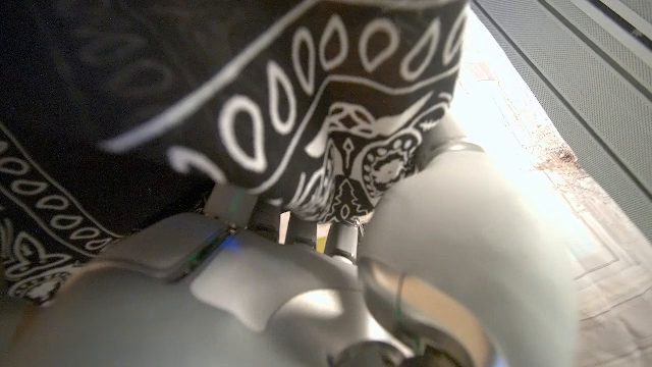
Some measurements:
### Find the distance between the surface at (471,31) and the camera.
Roughly 68.7 cm

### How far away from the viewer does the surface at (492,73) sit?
Roughly 61.9 cm

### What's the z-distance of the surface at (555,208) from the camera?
Roughly 44.5 cm

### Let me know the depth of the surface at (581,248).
Roughly 40.6 cm

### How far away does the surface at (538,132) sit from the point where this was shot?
Roughly 56.7 cm

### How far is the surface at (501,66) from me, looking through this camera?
Roughly 63.8 cm

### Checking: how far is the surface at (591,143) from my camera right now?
Roughly 56.9 cm

